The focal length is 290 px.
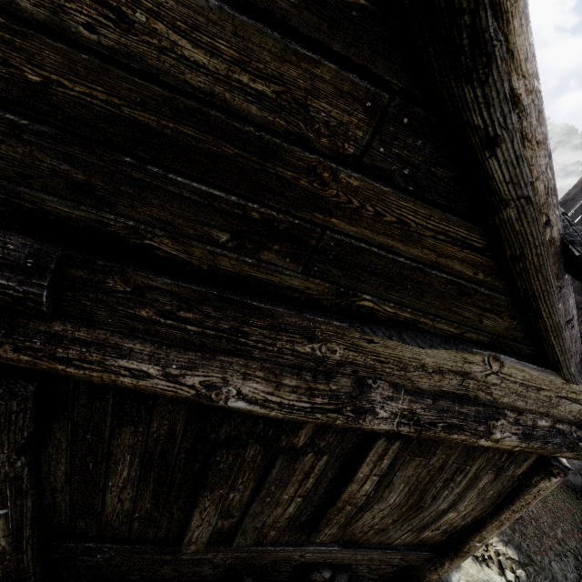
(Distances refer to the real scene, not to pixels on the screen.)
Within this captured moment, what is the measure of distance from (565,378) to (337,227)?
2.30 metres

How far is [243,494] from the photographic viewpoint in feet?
8.40

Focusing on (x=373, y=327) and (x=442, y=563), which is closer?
(x=373, y=327)

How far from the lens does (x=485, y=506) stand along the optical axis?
3.13 metres

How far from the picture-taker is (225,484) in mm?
2365

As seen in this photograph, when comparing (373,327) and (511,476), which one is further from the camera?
(511,476)

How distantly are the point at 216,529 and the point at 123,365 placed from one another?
2274 millimetres

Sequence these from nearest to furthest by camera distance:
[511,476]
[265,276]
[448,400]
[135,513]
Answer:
[265,276]
[448,400]
[135,513]
[511,476]

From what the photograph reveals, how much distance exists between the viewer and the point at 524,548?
7.39m

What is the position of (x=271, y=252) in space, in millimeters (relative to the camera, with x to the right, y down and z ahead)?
(-102, -202, 1520)

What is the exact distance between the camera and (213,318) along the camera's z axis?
165 centimetres

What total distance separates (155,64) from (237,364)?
4.82 ft

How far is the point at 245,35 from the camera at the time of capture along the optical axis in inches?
38.9

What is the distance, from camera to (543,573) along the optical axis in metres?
7.14

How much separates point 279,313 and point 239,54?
1.17m

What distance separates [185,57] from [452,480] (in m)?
3.69

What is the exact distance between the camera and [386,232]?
147 cm

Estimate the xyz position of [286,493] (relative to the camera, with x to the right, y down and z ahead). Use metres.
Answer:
(-0.04, 1.80, 2.60)

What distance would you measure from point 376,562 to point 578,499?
10.6 m

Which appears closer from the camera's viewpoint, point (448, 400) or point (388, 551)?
point (448, 400)

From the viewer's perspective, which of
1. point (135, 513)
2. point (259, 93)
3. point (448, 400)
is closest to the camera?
point (259, 93)

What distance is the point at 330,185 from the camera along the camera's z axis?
1315 mm

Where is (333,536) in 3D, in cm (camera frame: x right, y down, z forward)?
(42, 244, 289)
